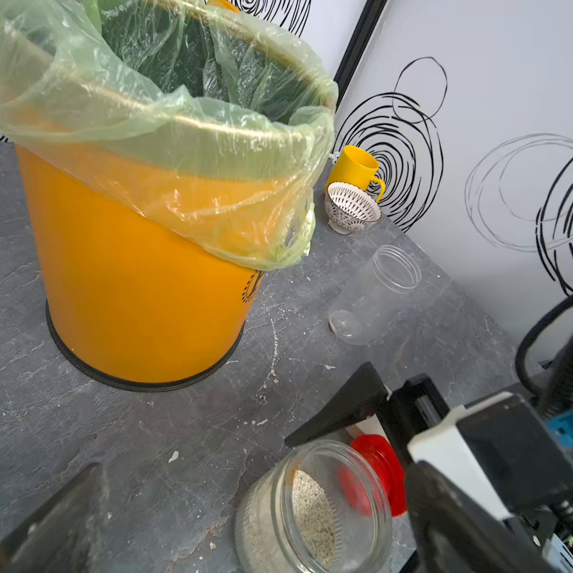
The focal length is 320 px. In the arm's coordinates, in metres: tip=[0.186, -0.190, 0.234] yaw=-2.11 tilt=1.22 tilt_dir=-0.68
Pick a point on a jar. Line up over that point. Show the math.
Jar: pixel (272, 547)
Going straight down, the gripper lands at: (159, 550)
Error right in the image ≈ 0.061 m
Error up in the image ≈ -0.004 m
Image right, in the arm's axes = (cos(yaw), sin(yaw)) = (cos(-2.11), sin(-2.11)) = (-0.513, -0.858)
Image up, in the arm's axes = (-sin(yaw), cos(yaw)) = (0.858, -0.513)
Move = error right × image right + error up × image up = 0.061 × (-0.513, -0.858) + (-0.004) × (0.858, -0.513) = (-0.035, -0.050) m
Goal = tip + move = (0.186, -0.190) + (-0.035, -0.050) = (0.151, -0.240) m
Distance to move = √((-0.035)² + (-0.050)²) = 0.061 m
Lined up before moving (within 0.02 m)? 0.061 ≥ 0.02, so no
